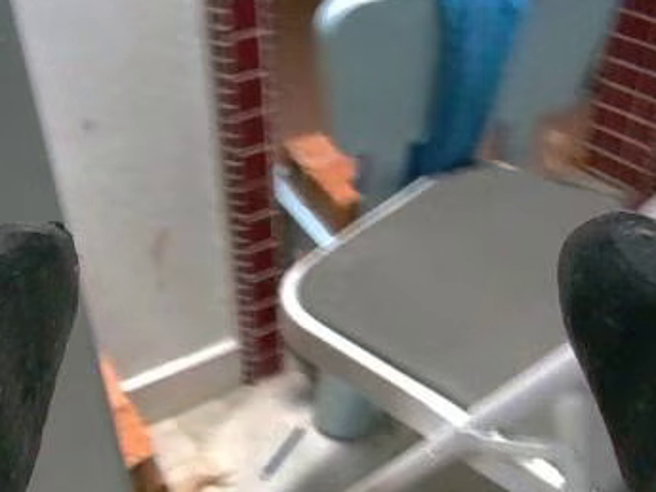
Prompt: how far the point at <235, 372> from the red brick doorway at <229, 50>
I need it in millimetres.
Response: About 517 millimeters

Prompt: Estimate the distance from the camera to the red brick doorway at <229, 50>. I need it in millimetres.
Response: About 931 millimeters

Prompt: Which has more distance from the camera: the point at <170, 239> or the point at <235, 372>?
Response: The point at <235, 372>

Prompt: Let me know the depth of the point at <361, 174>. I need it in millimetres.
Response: About 940 millimeters

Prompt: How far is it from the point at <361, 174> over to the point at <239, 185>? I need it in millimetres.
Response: About 181 millimeters

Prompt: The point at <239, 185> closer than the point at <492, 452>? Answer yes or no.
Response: No

